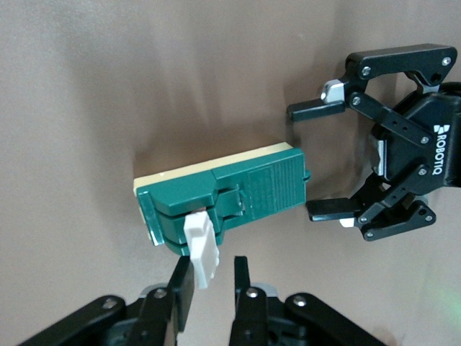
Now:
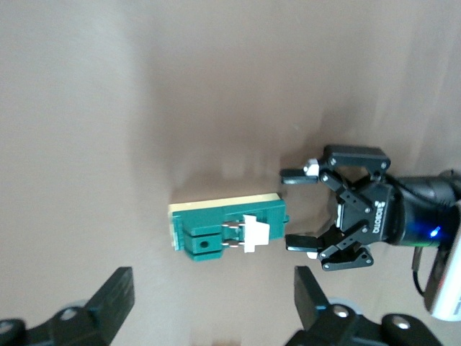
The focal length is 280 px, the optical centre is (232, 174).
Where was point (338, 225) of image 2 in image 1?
[380, 173]
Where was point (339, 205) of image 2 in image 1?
[380, 142]
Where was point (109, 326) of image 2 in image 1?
on the gripper
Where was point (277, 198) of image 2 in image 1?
[289, 147]
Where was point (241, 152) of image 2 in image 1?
[226, 85]
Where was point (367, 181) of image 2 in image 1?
[418, 97]
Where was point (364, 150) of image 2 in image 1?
[409, 47]
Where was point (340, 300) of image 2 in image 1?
[383, 278]
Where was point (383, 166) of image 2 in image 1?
[445, 62]
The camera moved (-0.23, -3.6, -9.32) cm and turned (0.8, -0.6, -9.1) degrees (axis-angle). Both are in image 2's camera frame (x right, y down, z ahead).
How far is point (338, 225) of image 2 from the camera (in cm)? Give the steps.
Same point in image 1: (380, 173)
Lens distortion: small
With the camera's turn undone = (380, 173) rotated by (-0.8, 0.6, 9.1) degrees = (382, 201)
Disparity in x = 382 - 338 = 44 px
Pixels from centre = 382 - 232 = 150 px
Depth = (focal length * move right - pixels from centre * move ahead) / disparity = (280 * (-0.23) - 150 * (-9.32)) / 44 = (-64.4 - (-1398)) / 44 = 1333.6 / 44 = 30.3 cm
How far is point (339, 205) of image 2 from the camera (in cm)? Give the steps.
Same point in image 1: (380, 142)
Lens distortion: small
With the camera's turn undone = (380, 142) rotated by (-0.8, 0.6, 9.1) degrees = (387, 170)
Disparity in x = 387 - 339 = 48 px
Pixels from centre = 387 - 232 = 155 px
Depth = (focal length * move right - pixels from centre * move ahead) / disparity = (280 * (-0.23) - 155 * (-9.32)) / 48 = (-64.4 - (-1444.6)) / 48 = 1380.2 / 48 = 28.8 cm
